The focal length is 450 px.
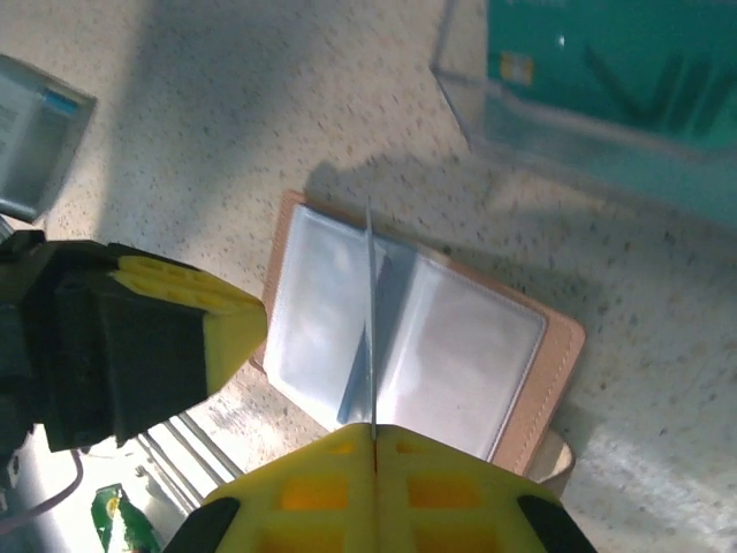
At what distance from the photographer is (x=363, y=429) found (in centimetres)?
8.7

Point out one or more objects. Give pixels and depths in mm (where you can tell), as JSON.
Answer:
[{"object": "credit card", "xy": [371, 324]}, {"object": "open holder", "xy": [461, 358], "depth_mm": 173}]

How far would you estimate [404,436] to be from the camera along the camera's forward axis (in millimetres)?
83

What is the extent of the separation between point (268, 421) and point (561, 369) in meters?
0.181

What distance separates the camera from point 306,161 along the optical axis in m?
0.228

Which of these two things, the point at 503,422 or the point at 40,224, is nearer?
the point at 503,422

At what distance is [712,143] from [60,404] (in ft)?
0.696

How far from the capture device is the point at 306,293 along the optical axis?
0.220m

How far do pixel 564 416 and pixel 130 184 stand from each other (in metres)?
0.326

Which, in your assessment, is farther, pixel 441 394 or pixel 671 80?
pixel 441 394

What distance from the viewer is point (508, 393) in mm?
158

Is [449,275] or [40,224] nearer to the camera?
[449,275]

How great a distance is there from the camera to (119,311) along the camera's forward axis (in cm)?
15.0

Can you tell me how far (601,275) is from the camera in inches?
6.06

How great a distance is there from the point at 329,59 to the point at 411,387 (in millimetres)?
156

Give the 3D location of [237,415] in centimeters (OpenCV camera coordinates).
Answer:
(-8.4, 8.5, 28.5)

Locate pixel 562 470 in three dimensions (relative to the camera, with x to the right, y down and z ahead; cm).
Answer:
(7.2, 7.1, 16.8)

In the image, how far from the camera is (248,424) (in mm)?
279
